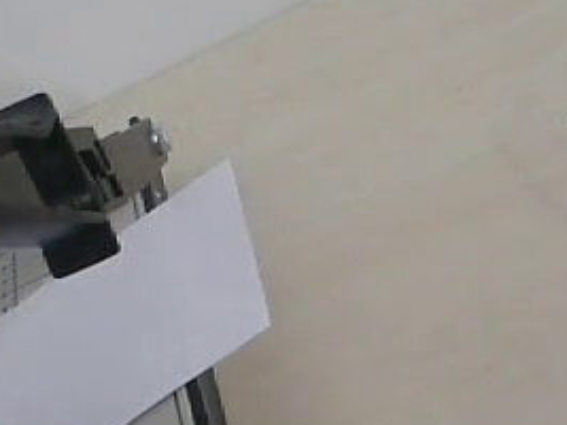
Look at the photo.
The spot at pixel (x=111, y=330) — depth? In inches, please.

Estimated at 15.7 inches.

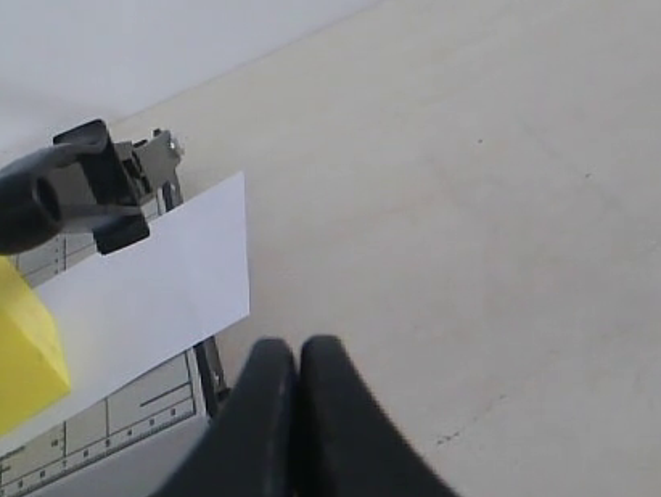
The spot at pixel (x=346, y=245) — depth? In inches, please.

Estimated at 16.9 inches.

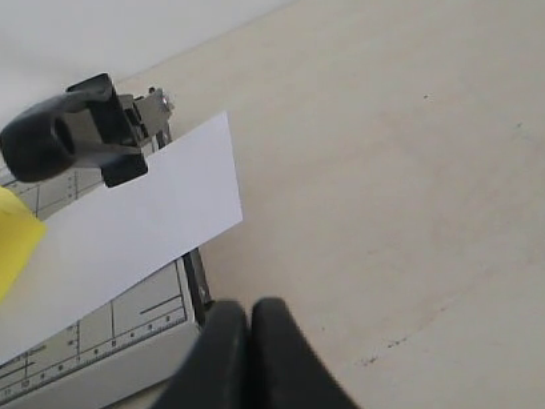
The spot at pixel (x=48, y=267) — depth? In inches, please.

Estimated at 15.6 inches.

